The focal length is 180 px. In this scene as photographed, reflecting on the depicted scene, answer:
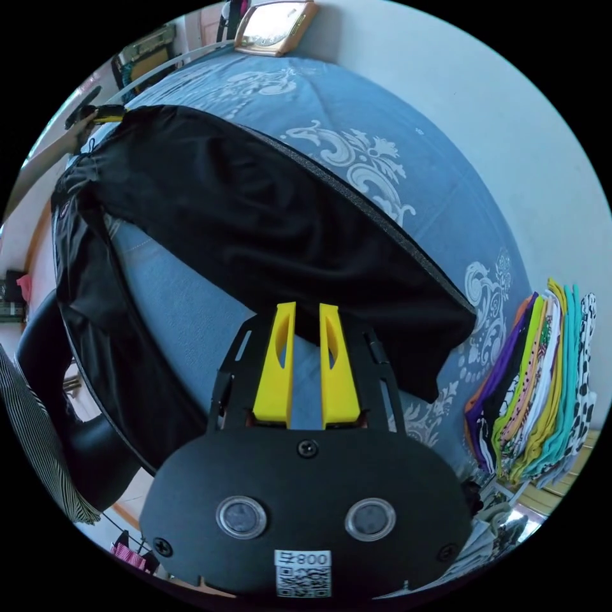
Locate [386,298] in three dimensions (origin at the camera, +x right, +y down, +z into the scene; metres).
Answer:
(0.127, -0.023, 0.280)

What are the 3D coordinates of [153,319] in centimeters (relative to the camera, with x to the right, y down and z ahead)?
(-25.9, 1.2, 23.4)

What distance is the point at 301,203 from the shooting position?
258 millimetres

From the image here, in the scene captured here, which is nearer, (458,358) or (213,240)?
(213,240)

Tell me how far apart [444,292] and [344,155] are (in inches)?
13.52

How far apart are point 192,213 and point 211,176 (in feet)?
0.265

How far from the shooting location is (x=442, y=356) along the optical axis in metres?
0.298

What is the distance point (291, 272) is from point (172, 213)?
24.0 cm

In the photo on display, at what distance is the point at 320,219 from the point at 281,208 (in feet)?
0.213

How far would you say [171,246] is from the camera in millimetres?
236

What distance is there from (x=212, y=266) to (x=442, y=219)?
0.480 metres

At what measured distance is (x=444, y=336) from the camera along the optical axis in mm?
288

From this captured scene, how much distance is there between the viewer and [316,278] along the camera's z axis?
260 millimetres

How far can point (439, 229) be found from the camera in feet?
1.018

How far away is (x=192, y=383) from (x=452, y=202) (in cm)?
68.7

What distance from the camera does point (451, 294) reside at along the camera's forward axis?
0.299m

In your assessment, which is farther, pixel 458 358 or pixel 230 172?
pixel 458 358

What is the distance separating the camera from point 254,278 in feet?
0.823

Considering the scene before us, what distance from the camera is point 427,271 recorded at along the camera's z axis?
0.954 feet

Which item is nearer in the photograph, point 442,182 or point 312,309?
point 312,309

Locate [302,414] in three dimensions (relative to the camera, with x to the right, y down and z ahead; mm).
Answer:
(-11, 167, 265)
